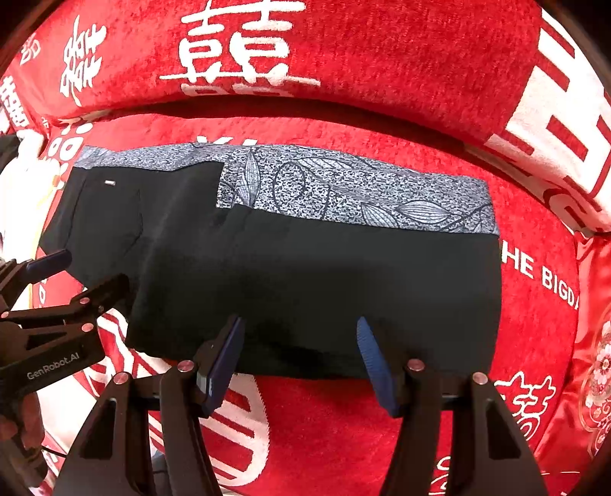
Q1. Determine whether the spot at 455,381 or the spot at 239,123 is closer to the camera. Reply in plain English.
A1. In this photo, of the spot at 455,381 and the spot at 239,123, the one closer to the camera is the spot at 455,381.

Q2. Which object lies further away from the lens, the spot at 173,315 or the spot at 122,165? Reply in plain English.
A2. When the spot at 173,315 and the spot at 122,165 are compared by camera distance, the farther is the spot at 122,165.

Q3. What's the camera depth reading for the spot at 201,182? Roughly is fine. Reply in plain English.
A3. Looking through the camera, the spot at 201,182 is about 20cm away.

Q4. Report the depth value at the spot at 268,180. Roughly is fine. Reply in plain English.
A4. The scene depth at the spot at 268,180 is 17cm.

